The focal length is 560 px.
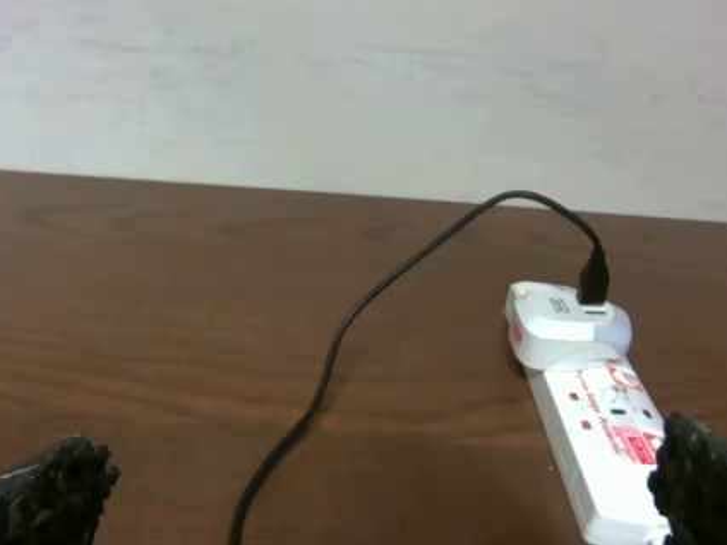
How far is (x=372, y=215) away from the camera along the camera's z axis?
1.868ft

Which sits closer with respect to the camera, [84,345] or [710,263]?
[84,345]

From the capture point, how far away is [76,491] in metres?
0.085

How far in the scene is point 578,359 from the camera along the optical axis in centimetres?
33.3

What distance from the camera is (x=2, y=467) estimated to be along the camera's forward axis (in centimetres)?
28.4

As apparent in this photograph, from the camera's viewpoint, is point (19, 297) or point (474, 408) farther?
point (19, 297)

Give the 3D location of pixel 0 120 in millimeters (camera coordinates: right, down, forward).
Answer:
(-385, -161, 586)

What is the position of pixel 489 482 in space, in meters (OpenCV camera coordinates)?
(0.067, 0.111, 0.294)

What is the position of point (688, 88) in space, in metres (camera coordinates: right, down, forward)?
(0.327, -0.185, 0.556)

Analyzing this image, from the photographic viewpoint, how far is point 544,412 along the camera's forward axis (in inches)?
12.92

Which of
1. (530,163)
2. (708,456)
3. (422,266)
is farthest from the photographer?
(530,163)

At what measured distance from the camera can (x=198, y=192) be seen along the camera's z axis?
594mm

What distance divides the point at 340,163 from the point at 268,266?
18.2cm

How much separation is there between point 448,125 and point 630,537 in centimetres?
42.8

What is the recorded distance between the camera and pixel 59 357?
1.177ft

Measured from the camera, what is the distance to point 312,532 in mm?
263

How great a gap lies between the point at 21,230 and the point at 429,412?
406mm

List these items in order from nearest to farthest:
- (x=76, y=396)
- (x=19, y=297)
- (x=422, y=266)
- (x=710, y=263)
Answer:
(x=76, y=396) → (x=19, y=297) → (x=422, y=266) → (x=710, y=263)

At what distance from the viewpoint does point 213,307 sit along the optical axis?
41.6 centimetres

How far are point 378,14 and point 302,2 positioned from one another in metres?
0.072

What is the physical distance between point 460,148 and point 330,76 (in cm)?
15.5

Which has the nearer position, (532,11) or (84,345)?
(84,345)

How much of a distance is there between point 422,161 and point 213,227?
0.232 m
